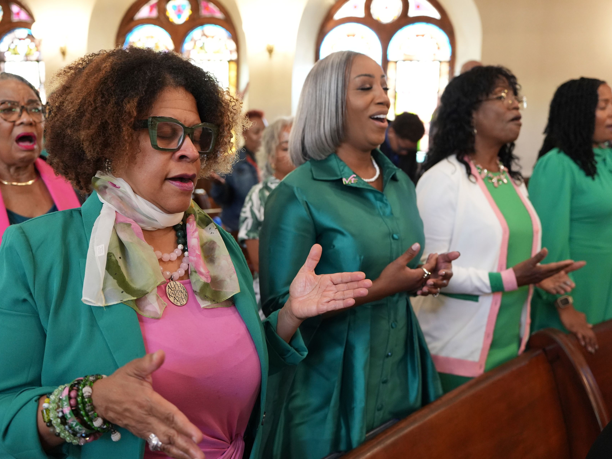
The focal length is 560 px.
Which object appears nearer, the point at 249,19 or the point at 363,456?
the point at 363,456

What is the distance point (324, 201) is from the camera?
1.69m

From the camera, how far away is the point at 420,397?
5.89ft

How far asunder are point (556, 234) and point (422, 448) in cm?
144

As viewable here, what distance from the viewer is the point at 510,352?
2.13 meters

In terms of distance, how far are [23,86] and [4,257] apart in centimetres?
126

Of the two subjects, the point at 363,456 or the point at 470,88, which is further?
the point at 470,88

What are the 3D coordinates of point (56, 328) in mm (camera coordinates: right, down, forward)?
(-465, 184, 1042)

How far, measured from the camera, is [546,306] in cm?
248

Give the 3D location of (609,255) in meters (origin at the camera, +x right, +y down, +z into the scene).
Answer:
(1.36, 0.12, 2.54)

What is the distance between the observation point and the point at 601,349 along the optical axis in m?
1.90

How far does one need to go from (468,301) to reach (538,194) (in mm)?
794

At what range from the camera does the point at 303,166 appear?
1791 millimetres

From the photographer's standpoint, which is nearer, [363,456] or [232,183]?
[363,456]

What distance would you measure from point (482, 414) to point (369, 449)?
419 millimetres

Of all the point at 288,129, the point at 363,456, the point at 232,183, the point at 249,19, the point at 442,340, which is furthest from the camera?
the point at 249,19

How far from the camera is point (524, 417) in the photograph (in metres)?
1.61

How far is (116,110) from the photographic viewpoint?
3.83 feet

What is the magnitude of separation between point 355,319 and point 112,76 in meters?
0.96

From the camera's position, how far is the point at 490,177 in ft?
7.29

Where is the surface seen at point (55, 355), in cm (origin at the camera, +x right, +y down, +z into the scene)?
(-47, 24, 105)

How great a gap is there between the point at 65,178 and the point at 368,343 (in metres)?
0.96

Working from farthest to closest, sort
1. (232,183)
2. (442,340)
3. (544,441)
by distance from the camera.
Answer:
1. (232,183)
2. (442,340)
3. (544,441)
